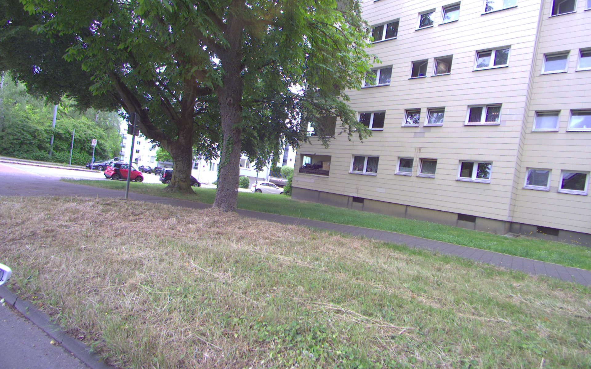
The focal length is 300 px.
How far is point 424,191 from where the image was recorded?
16.2m

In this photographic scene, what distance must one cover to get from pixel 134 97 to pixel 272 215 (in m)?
9.71

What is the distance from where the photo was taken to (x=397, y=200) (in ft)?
56.1

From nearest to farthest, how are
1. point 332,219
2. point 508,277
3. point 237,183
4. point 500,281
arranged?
point 500,281, point 508,277, point 237,183, point 332,219

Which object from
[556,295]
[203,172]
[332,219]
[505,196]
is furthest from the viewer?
[203,172]

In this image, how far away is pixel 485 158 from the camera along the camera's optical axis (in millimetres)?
14362

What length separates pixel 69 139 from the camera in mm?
37707

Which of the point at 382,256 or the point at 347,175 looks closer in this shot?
the point at 382,256

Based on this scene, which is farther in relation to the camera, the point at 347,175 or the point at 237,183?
the point at 347,175

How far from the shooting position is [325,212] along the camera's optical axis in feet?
48.8

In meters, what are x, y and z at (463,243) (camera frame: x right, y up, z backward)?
(5.19, -1.51, -9.47)

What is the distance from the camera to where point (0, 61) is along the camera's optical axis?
1302 centimetres

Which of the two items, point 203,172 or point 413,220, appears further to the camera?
point 203,172

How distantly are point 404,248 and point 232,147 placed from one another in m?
4.85

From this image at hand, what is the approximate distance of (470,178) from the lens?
14.9 metres

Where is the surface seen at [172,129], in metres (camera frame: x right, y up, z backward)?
(-7.13, 3.51, -17.46)

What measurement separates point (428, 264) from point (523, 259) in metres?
4.20

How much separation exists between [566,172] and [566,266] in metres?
8.23

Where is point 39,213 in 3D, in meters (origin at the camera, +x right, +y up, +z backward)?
(-5.15, -0.40, -6.09)

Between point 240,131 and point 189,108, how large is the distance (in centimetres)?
912

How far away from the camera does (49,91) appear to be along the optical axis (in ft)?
50.4

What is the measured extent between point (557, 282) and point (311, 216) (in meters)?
7.69

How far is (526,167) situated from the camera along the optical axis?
14501mm
